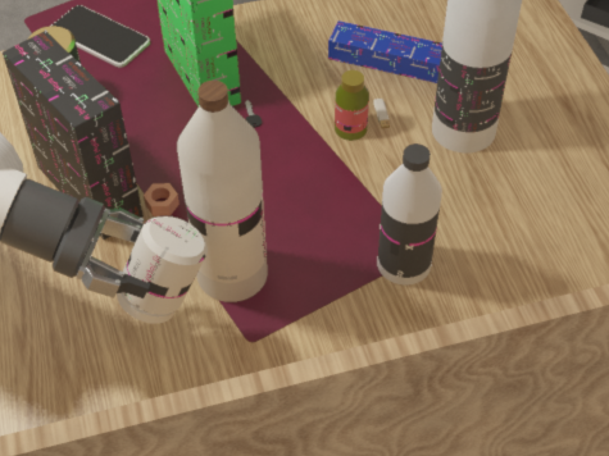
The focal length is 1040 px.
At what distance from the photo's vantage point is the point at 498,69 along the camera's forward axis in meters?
1.32

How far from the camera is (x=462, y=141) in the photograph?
1.41 m

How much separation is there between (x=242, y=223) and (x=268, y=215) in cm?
19.5

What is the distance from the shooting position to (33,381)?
1.21 metres

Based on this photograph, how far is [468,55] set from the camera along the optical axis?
4.247 feet

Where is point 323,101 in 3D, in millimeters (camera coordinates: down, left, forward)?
(-179, -27, 1490)

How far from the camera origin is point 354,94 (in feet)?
4.54

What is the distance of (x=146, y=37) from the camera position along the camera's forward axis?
61.59 inches

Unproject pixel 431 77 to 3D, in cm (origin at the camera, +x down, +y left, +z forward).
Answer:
(-21.5, -18.2, 150.5)

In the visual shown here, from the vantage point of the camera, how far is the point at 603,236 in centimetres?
133.4

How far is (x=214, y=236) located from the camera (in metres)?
1.17

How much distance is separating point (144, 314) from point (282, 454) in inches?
10.85

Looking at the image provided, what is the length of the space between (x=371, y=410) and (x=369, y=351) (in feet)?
0.26

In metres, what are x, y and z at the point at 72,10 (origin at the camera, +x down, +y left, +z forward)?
(-0.332, 0.355, 1.604)

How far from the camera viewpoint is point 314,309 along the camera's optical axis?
4.151ft
